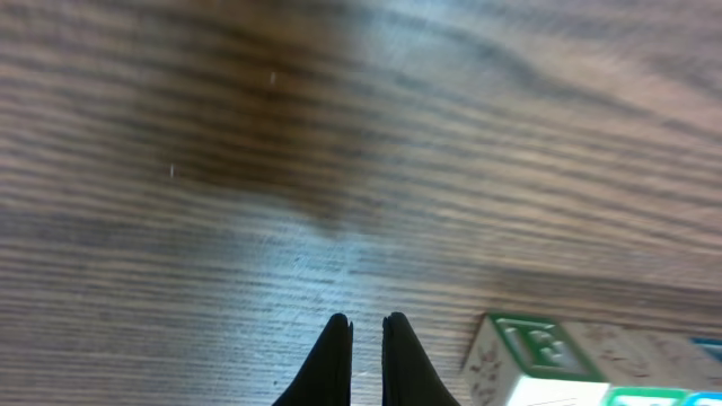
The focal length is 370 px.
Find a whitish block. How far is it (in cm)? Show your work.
Pixel: (527, 368)
Opposite edges: (467, 359), (587, 359)
Span in pixels = 587 − 467 = 120 px
Physical span ≈ 3.9 cm
Distance from the camera = focal length × physical span ÷ span in pixels = 370 × 3.9 ÷ 120 = 12.0 cm
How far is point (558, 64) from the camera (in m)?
0.099
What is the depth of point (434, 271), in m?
0.122
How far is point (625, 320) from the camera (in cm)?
14.1
